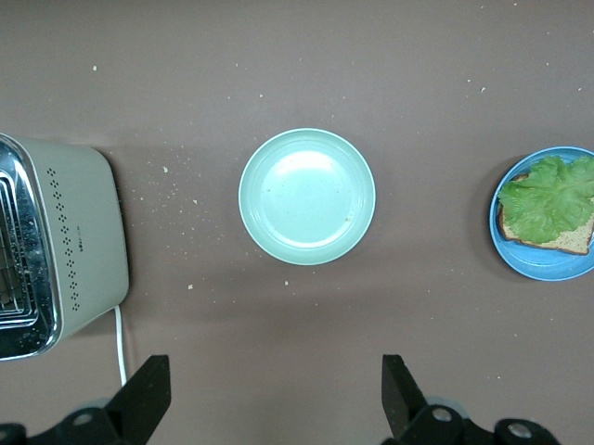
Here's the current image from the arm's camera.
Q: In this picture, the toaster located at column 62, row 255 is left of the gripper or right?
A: Left.
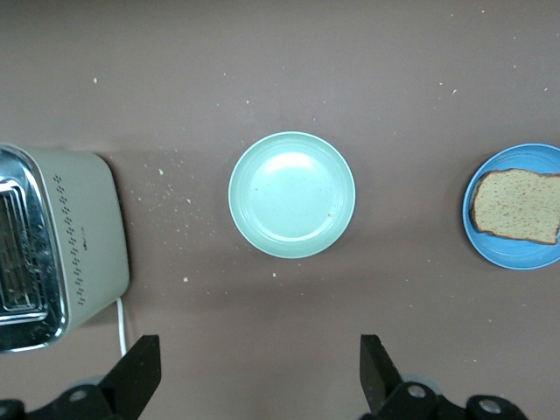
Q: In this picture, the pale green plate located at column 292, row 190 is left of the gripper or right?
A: Right.
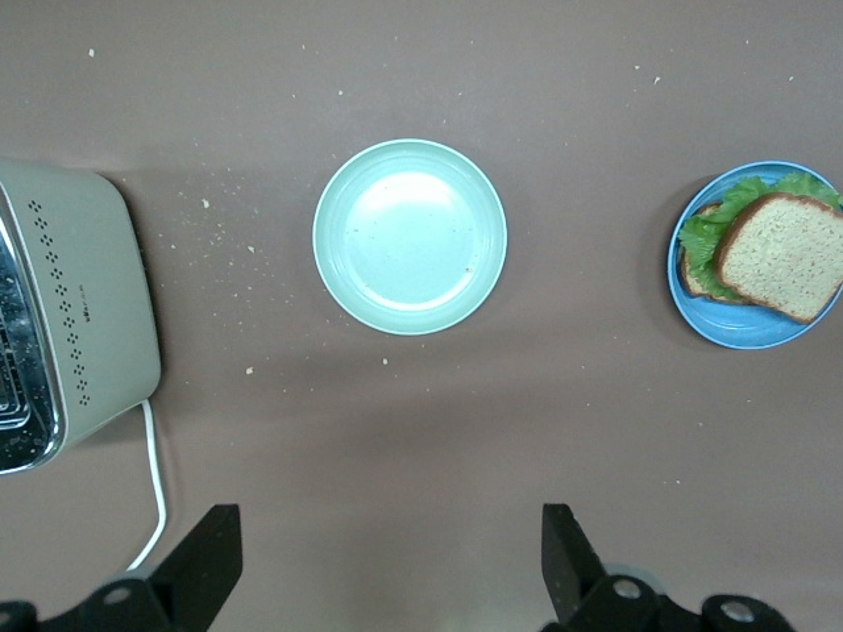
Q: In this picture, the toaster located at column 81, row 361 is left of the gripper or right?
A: Left.
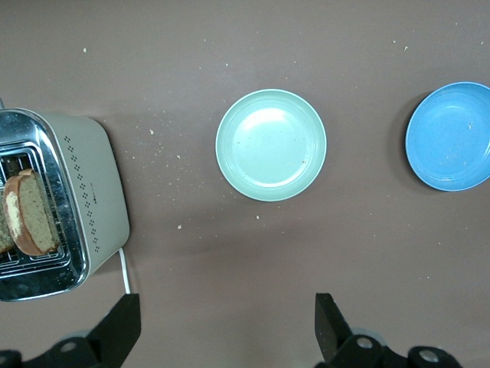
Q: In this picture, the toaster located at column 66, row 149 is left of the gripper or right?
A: Left.
